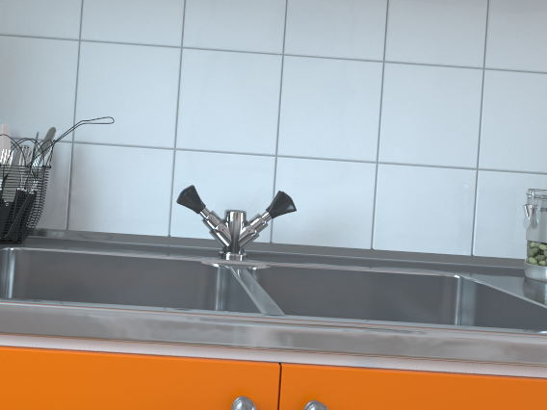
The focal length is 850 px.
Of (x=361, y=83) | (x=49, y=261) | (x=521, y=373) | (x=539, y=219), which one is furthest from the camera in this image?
(x=361, y=83)

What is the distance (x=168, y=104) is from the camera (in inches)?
60.6

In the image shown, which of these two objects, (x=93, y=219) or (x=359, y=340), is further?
(x=93, y=219)

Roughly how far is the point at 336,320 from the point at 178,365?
174 mm

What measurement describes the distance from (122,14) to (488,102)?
2.28 ft

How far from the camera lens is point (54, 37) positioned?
1504mm

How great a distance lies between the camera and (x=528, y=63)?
1.63 m

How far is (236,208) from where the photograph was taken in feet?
5.15

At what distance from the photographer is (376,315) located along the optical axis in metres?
1.44

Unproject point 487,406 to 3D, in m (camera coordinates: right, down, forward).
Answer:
(0.22, 0.21, 0.94)

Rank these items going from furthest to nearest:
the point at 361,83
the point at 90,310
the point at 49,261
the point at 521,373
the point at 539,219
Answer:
the point at 361,83
the point at 539,219
the point at 49,261
the point at 521,373
the point at 90,310

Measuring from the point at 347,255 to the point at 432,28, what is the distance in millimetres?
448

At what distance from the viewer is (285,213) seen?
145 centimetres

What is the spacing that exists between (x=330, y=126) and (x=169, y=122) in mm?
298

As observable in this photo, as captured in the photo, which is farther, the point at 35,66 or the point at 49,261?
the point at 35,66

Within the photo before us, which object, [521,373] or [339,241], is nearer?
[521,373]

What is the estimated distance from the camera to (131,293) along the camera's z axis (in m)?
1.38

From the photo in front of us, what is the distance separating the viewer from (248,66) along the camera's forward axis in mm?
1558

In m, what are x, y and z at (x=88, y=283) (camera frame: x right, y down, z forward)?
(-0.30, 0.13, 1.37)

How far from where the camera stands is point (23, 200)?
1.39 meters

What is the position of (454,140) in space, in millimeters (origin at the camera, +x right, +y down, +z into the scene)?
(331, -120, 1620)

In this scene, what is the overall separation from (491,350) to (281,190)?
70cm

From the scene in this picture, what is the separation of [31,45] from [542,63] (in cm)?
94
